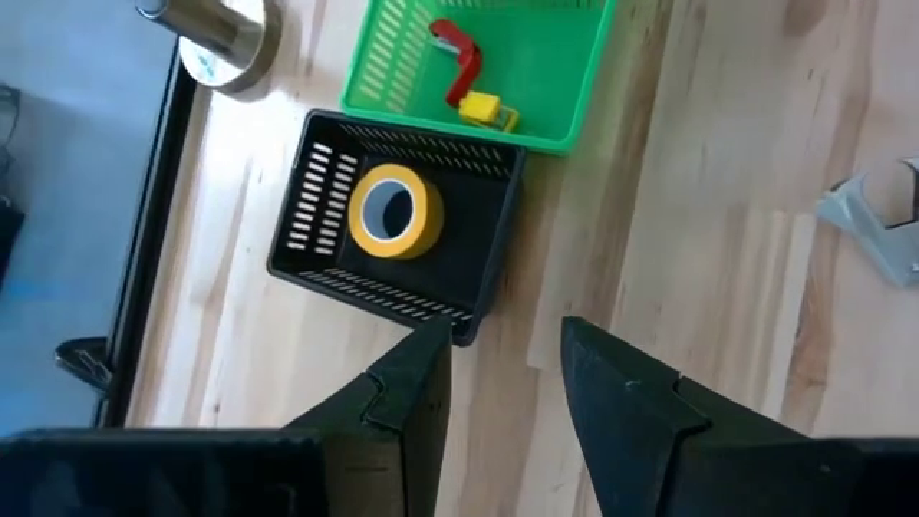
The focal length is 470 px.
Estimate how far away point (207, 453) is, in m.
0.035
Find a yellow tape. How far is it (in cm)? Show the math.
Position in the image: (391, 180)
Opposite edges: (349, 211), (442, 211)
Span in pixels = 442 − 349 = 93 px
True span ≈ 6.5 cm
Distance from the camera = focal length × true span ÷ span in pixels = 470 × 6.5 ÷ 93 = 32.8 cm
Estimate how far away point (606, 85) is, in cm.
28.3
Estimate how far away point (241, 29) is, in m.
0.395
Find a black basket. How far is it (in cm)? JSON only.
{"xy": [435, 285], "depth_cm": 31.3}
